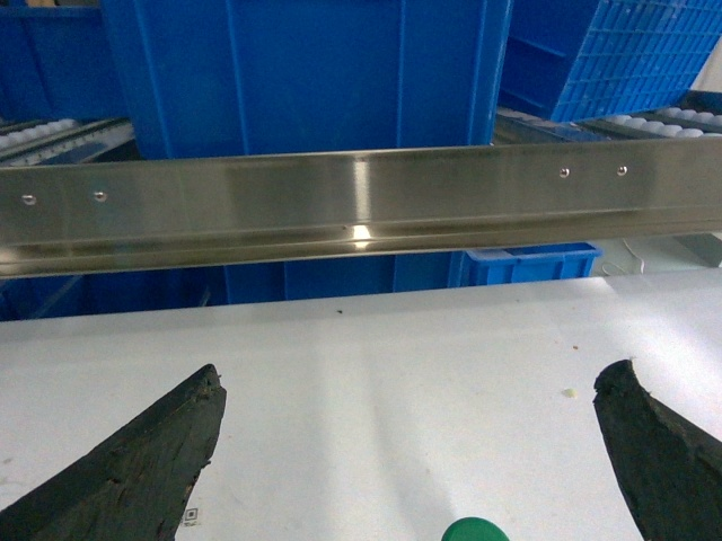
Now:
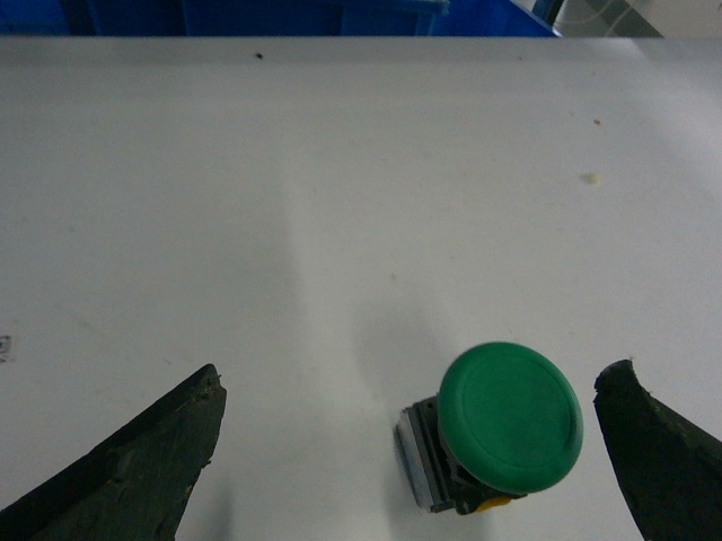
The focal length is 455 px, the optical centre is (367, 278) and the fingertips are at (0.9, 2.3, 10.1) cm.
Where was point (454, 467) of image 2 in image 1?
out of view
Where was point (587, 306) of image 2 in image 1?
[566, 492]
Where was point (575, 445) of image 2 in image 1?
out of view
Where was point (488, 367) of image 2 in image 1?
[466, 531]
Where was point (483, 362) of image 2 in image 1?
[463, 529]
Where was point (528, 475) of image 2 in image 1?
out of view
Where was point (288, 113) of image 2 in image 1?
[358, 353]
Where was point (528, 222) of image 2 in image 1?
[522, 428]
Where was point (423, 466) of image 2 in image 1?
out of view
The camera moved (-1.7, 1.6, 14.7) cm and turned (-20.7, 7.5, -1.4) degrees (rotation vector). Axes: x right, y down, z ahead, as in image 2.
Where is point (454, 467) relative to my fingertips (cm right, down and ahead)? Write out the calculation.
Same point in image 1: out of view, so can't triangulate
Depth by eye ≈ 12.2 cm
Right of the camera = (x - centre x) · depth / focal length = (454 - 367) · 12.2 / 455 = 2.3 cm
Down from the camera = (y - centre y) · depth / focal length = (467 - 278) · 12.2 / 455 = 5.1 cm
Offset = (right, down, depth) - fingertips = (2.3, 5.1, 12.2) - (0.9, 2.3, 10.1) = (1.4, 2.8, 2.1) cm
Between the fingers? no
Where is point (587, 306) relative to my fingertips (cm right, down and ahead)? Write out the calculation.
Same point in image 1: (566, 492)
Lens distortion: small
Corrected for the turn = (566, 492) rotated by (20.7, -7.5, 1.4) degrees = (481, 312)
Disparity in x = 481 - 587 = -106 px
Pixels from centre = 481 - 367 = 114 px
Depth = (focal length · move right - pixels from centre · move ahead) / disparity = (455 · (-1.7) - 114 · 14.7) / (-106) = (-773.5 - 1675.8) / (-106) = -2449.3 / (-106) = 23.1 cm
Right of the camera = (x - centre x) · depth / focal length = (587 - 367) · 23.1 / 455 = 11.2 cm
Down from the camera = (y - centre y) · depth / focal length = (306 - 278) · 23.1 / 455 = 1.4 cm
Offset = (right, down, depth) - fingertips = (11.2, 1.4, 23.1) - (0.9, 2.3, 10.1) = (10.3, -0.9, 13.0) cm
Between the fingers? no
